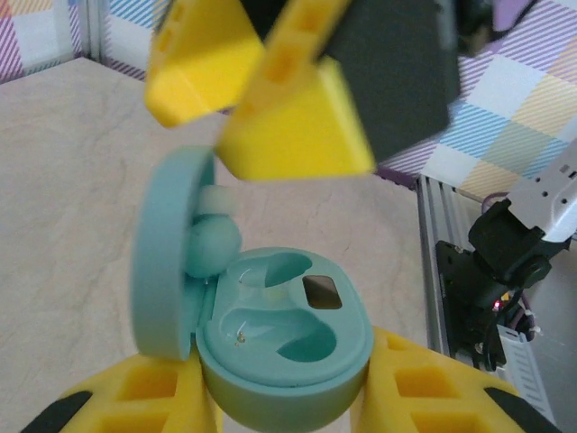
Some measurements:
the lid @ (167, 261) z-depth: 5.9 centimeters
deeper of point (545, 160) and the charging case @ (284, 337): point (545, 160)
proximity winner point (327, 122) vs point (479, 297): point (327, 122)
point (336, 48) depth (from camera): 7.3 centimeters
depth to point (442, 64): 9.2 centimeters
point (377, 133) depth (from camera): 9.0 centimeters
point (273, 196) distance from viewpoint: 54.1 centimeters
